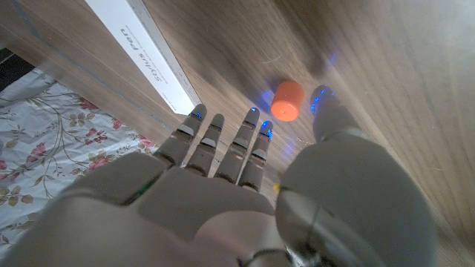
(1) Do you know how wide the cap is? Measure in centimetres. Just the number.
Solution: 2.5
